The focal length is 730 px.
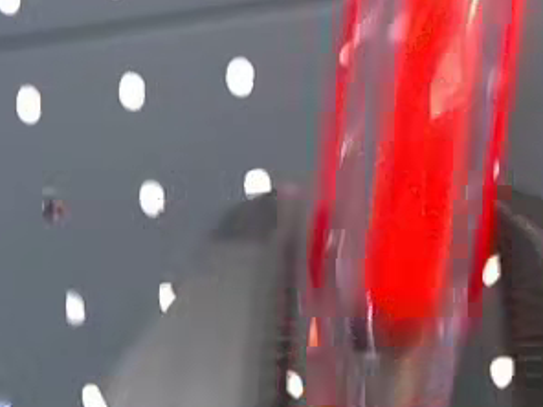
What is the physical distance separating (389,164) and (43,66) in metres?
0.11

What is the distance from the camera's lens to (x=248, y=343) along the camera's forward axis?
69 mm

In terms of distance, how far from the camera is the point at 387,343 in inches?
3.42

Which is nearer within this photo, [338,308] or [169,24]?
[338,308]

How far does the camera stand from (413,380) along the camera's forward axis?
8.9 centimetres

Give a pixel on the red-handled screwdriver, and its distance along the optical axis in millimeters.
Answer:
(413, 105), 80 millimeters

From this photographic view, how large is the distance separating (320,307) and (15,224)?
10.7cm

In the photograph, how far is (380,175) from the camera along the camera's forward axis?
0.08m

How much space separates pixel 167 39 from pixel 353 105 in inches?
3.26

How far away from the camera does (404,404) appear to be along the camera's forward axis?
0.294ft

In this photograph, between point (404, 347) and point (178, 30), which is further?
point (178, 30)

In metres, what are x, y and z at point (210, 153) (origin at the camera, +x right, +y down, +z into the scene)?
(-0.014, -0.012, 0.165)

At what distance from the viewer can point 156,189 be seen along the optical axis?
0.17 meters

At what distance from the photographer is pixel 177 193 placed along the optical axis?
0.553 ft

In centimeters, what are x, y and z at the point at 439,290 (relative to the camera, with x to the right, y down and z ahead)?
(2.0, 1.0, 8.4)

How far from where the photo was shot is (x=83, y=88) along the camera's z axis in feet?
0.54
